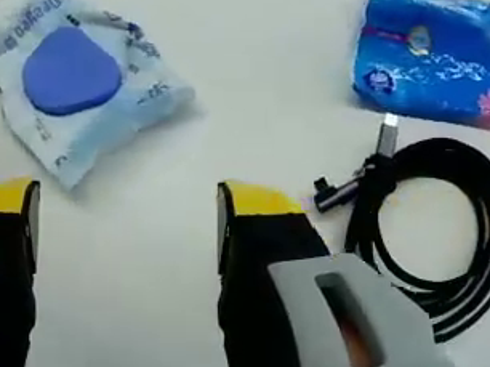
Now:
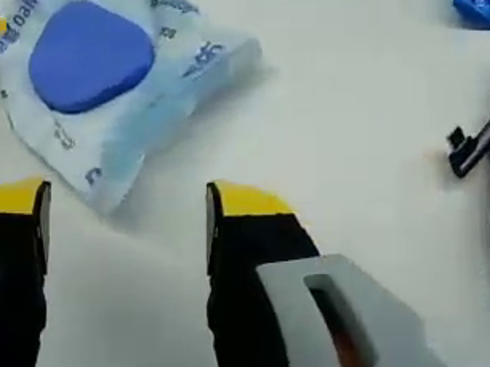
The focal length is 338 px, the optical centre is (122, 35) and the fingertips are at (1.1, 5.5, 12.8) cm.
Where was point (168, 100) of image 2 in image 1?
[124, 118]
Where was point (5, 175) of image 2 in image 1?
out of view
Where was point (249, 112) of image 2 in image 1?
[179, 138]
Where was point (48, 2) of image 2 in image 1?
[46, 22]
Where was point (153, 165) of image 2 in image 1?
[104, 161]
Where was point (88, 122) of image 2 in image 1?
[63, 123]
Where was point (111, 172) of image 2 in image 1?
[74, 161]
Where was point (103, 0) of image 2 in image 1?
[90, 31]
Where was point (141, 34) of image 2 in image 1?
[114, 65]
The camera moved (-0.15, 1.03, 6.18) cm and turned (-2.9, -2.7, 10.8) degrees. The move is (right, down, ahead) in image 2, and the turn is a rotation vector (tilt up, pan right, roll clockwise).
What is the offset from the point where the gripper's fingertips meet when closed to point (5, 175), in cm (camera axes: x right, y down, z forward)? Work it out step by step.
In image 1: out of view, so can't triangulate
Depth by eye ≈ 19.8 cm
Right of the camera ≈ -7.7 cm
Down from the camera ≈ 9.1 cm
From the fingertips = (right, down, depth) - fingertips = (-7.7, 9.1, 19.8) - (1.1, 5.5, 12.8) = (-8.8, 3.6, 7.0) cm
Between the fingers? no
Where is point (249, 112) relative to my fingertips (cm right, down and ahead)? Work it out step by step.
In image 1: (179, 138)
Lens distortion: too large to triangulate
Depth by eye ≈ 14.0 cm
Right of the camera ≈ 5.6 cm
Down from the camera ≈ 3.4 cm
From the fingertips = (right, down, depth) - fingertips = (5.6, 3.4, 14.0) - (1.1, 5.5, 12.8) = (4.5, -2.1, 1.2) cm
Between the fingers? no
